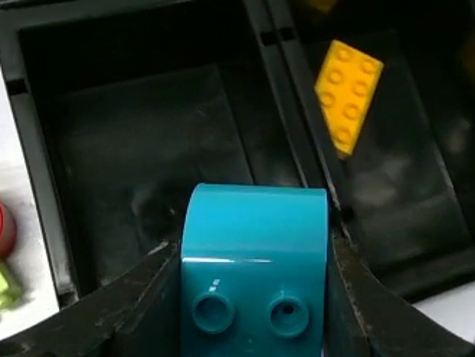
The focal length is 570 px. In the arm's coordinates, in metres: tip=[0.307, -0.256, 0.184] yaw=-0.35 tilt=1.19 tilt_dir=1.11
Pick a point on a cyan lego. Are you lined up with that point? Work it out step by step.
Cyan lego: pixel (254, 239)
Spot straight below the gripper: (254, 249)
Error right in the image ≈ -0.006 m
Error up in the image ≈ -0.002 m
Image right, in the arm's axes = (cos(yaw), sin(yaw)) = (cos(-0.35), sin(-0.35)) = (0.939, -0.343)
Image up, in the arm's axes = (-sin(yaw), cos(yaw)) = (0.343, 0.939)
Move = error right * image right + error up * image up = -0.006 * (0.939, -0.343) + (-0.002) * (0.343, 0.939) = (-0.006, 0.000) m
New position = tip + move = (0.307, -0.256) + (-0.006, 0.000) = (0.301, -0.256) m
Distance to move = sqrt((-0.006)^2 + 0.000^2) = 0.006 m
Lined up (within 0.02 m)? 0.006 < 0.02, so yes
